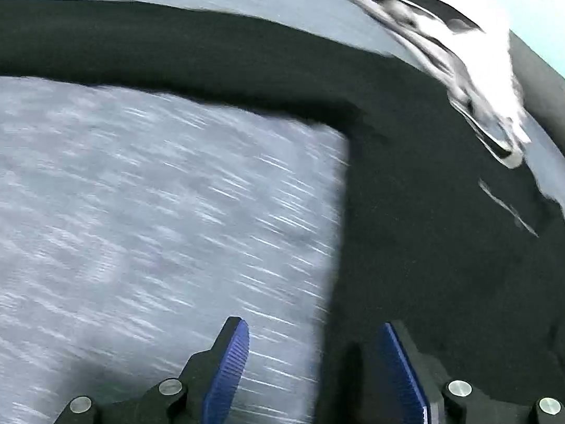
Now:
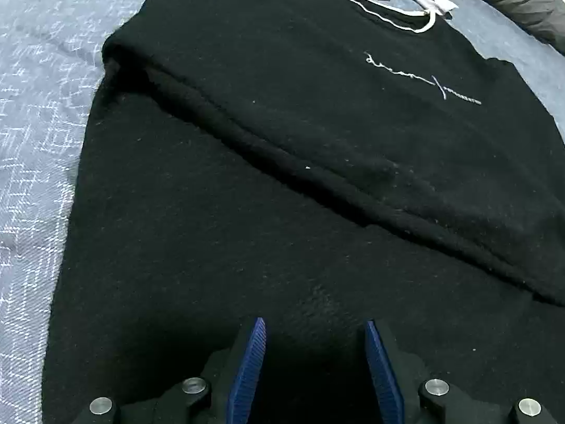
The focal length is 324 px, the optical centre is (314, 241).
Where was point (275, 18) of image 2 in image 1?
[433, 129]
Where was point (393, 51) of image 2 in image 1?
[491, 178]
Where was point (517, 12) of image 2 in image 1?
out of view
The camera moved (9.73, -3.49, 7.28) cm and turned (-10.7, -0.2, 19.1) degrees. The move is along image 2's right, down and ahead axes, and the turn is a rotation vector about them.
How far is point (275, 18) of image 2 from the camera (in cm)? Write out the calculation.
Same point in image 1: (433, 129)
Lens distortion: too large to triangulate
Depth ≈ 19.6 cm
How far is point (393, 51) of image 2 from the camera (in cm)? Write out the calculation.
Same point in image 1: (491, 178)
Lens distortion: too large to triangulate
Depth ≈ 24.1 cm
